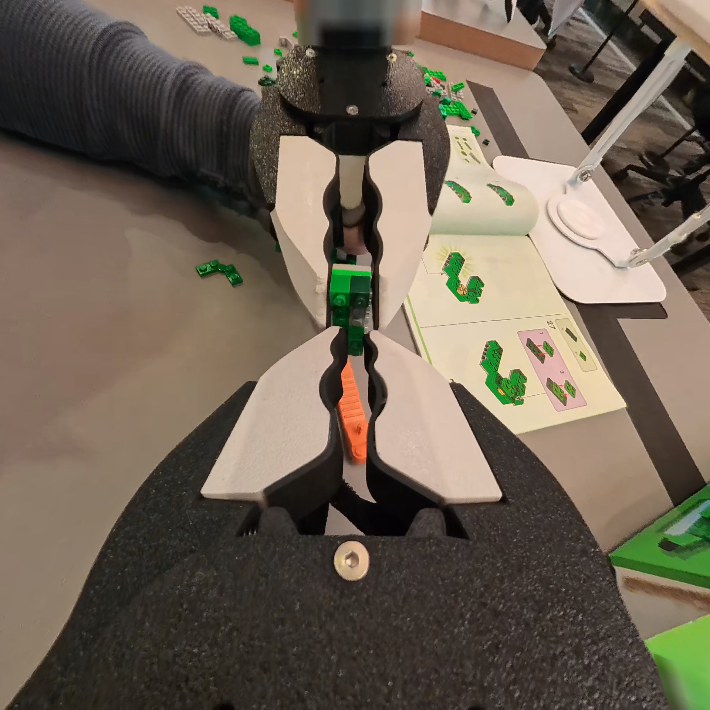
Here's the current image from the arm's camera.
Camera-to-orange brick separator located at x=351, y=415 range? Answer in a sentence. That's 19.4 cm.
Camera-to-spot at x=645, y=150 range? Answer in a sentence. That's 228.2 cm.
Camera-to-open instruction booklet located at x=499, y=346 range? Answer in a sentence. That's 25.5 cm.
Camera-to-spot at x=565, y=123 range? Answer in a sentence. That's 48.7 cm.
Camera-to-spot at x=26, y=114 range? Answer in a sentence. That's 20.7 cm.
